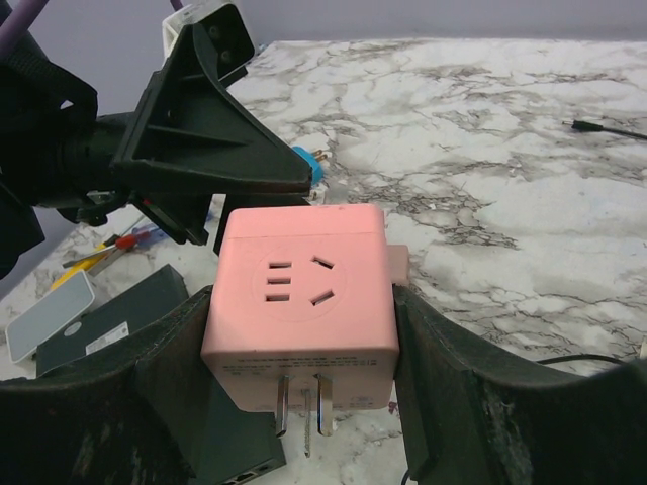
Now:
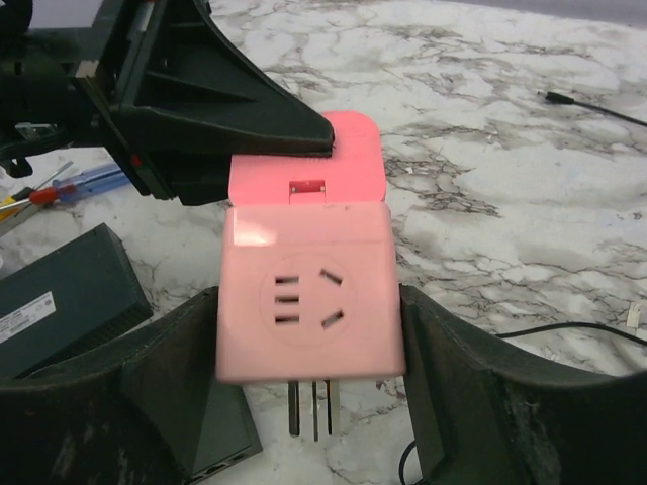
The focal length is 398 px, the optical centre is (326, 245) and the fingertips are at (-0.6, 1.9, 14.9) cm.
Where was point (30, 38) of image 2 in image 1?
[97, 127]
